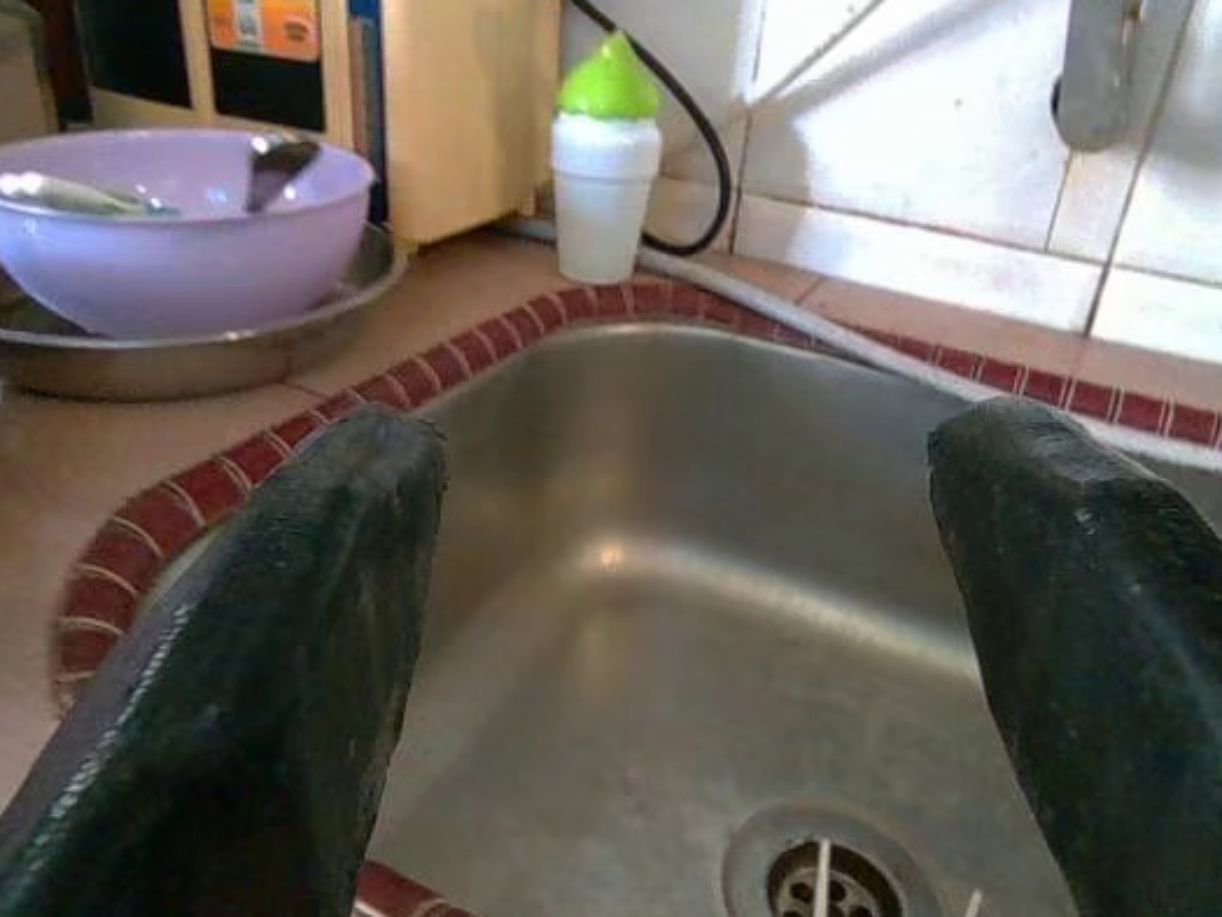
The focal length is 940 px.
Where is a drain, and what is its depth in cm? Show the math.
Pixel: (880, 899)
Opposite edges: (724, 873), (922, 873)
Size in pixels = 922 − 724 = 198 px
True size ≈ 7.9 cm
Distance from the camera = focal length × true size ÷ size in pixels = 940 × 7.9 ÷ 198 = 37.5 cm
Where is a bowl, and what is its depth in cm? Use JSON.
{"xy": [211, 269], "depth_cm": 31.7}
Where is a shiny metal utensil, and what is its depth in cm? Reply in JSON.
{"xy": [71, 197], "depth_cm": 29.5}
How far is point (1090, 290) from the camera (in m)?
0.459
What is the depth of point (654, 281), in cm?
47.9
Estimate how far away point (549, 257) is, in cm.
49.9
